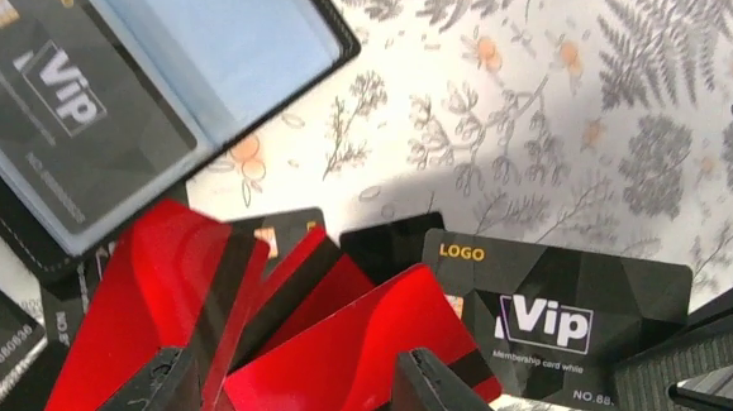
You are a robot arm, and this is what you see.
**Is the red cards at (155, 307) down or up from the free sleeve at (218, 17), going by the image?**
down

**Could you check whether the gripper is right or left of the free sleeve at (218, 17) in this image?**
right

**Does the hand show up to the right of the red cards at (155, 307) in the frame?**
yes

